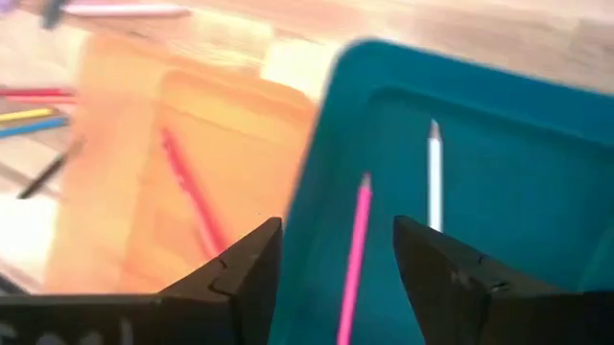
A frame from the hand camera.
If the gripper moves 6 cm in the direction it points, is it still short of the pink pencil at (363, 205), or not?
Answer: Yes.
How far laterally do the gripper fingers have to travel to be aligned with the pink pencil at (363, 205)?
Answer: 3.0 cm right.
